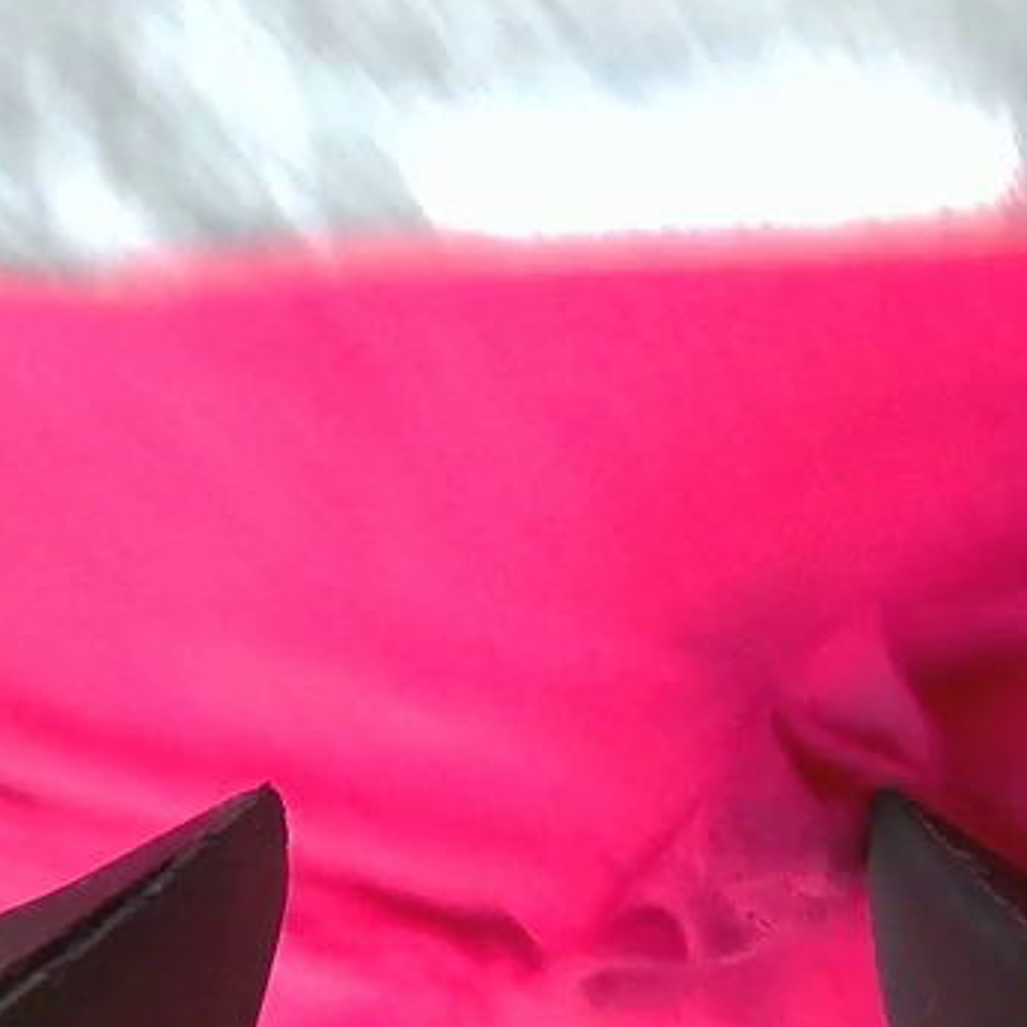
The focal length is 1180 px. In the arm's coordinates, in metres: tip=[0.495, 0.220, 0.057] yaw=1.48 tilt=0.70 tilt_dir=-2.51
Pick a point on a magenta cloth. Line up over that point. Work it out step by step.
Magenta cloth: at (573, 570)
Where the gripper would land: (686, 730)
Gap right in the image ~ -0.018 m
Gap up in the image ~ 0.022 m
Image right, in the arm's axes = (cos(yaw), sin(yaw)) = (cos(1.48), sin(1.48)) = (0.091, 0.996)
Image up, in the arm's axes = (-sin(yaw), cos(yaw)) = (-0.996, 0.091)
Move = gap right * image right + gap up * image up = -0.018 * (0.091, 0.996) + 0.022 * (-0.996, 0.091) = (-0.024, -0.016) m
Goal = tip + move = (0.495, 0.220) + (-0.024, -0.016) = (0.471, 0.204) m
Length of the move = sqrt((-0.024)**2 + (-0.016)**2) = 0.029 m
Lined up before the move (within 0.02 m)? 0.029 >= 0.02, so no
